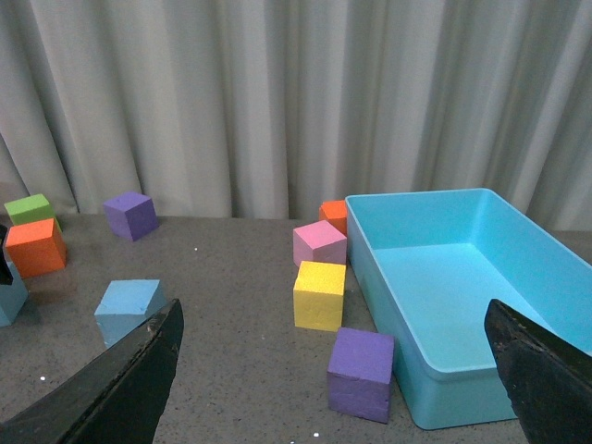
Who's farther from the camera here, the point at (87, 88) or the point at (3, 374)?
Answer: the point at (87, 88)
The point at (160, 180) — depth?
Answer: 0.710 meters
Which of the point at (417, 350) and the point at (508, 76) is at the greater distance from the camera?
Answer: the point at (508, 76)
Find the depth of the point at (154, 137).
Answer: 0.664 meters
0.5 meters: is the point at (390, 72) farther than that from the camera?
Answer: yes
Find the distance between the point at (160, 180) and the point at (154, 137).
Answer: 0.087 meters
